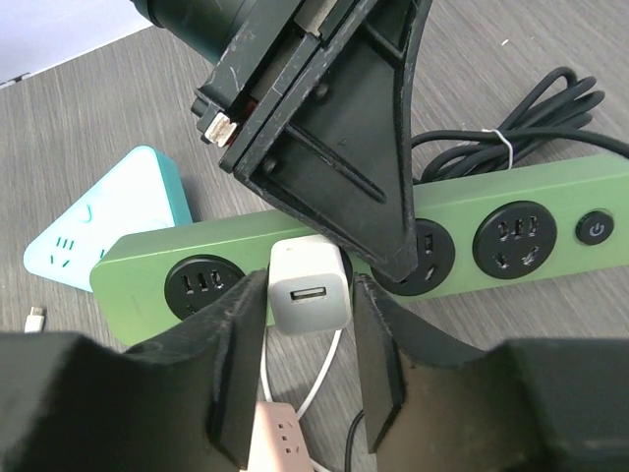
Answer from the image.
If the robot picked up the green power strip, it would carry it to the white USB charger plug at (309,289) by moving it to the left in the frame.
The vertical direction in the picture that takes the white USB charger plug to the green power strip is up.
